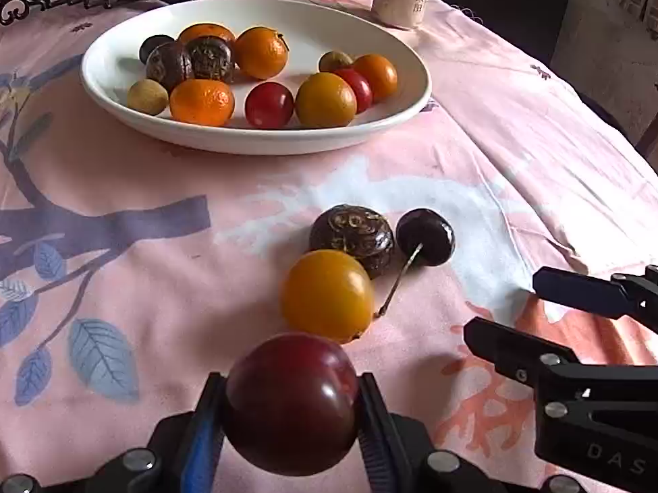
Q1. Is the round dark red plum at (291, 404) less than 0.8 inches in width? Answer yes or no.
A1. no

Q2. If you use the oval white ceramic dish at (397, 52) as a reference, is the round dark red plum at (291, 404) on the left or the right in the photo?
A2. left

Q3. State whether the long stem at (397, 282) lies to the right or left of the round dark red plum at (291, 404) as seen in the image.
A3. right

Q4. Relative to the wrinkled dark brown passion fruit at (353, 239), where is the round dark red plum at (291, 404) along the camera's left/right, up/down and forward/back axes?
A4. left: 1.1 inches / down: 1.9 inches / back: 3.3 inches

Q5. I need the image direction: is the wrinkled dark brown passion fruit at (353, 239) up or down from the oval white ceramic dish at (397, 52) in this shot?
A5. down

